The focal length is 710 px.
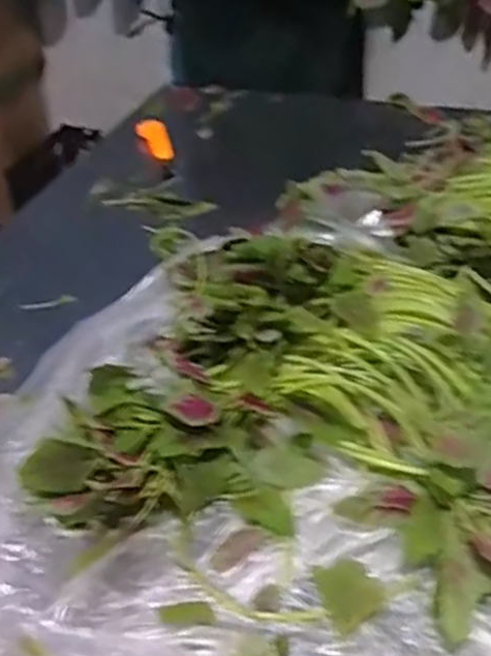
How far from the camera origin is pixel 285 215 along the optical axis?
0.844 meters

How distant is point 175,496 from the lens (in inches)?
23.16

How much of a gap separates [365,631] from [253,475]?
0.159 meters

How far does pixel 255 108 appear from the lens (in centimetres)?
121.9

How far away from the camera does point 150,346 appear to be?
75.8 cm

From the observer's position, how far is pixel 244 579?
53.8 cm

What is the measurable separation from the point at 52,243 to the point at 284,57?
503mm

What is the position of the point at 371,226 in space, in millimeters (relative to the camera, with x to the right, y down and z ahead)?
(133, -106, 823)

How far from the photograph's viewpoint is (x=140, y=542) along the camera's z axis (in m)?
0.562

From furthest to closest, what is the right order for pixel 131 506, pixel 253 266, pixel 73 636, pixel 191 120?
pixel 191 120, pixel 253 266, pixel 131 506, pixel 73 636

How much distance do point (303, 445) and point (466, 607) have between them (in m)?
0.187

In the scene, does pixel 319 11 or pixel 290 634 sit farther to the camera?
pixel 319 11

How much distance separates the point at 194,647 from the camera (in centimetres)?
46.6

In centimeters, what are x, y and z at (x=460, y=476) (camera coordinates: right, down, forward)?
(16.3, 11.6, 55.9)

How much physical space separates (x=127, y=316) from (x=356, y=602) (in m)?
0.416

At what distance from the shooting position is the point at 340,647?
19.29 inches

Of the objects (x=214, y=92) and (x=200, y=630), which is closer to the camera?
(x=200, y=630)

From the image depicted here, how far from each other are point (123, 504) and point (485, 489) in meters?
0.285

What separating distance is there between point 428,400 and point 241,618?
0.872 feet

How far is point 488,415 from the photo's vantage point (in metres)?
0.618

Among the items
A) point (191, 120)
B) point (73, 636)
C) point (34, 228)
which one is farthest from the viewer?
point (191, 120)

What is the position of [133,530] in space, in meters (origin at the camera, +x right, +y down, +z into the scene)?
(-0.092, 0.166, 0.562)

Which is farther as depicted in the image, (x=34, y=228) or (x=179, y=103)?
(x=179, y=103)
